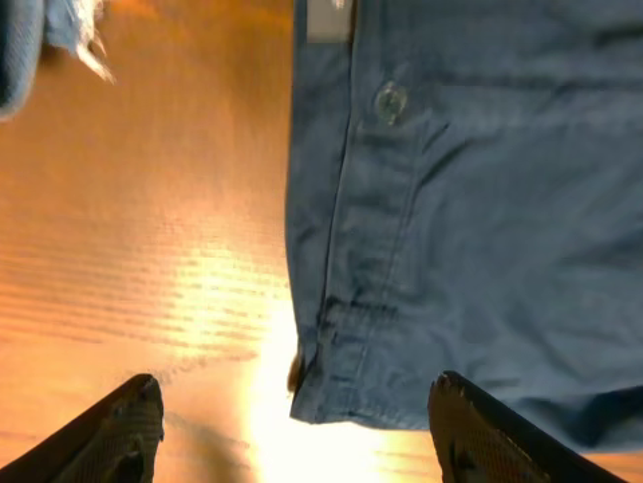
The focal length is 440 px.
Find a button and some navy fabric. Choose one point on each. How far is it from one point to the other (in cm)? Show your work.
Button: at (393, 93), depth ≈ 22.7 cm
Navy fabric: at (505, 179), depth ≈ 24.3 cm
Offset in the image plane ≈ 7.9 cm
Depth offset = 24.3 - 22.7 = 1.6 cm
Distance = sqrt(offset in the image plane^2 + depth offset^2) = sqrt(7.9^2 + 1.6^2) = 8.1 cm
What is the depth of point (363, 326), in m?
0.263
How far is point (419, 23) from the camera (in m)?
0.218
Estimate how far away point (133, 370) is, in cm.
26.3
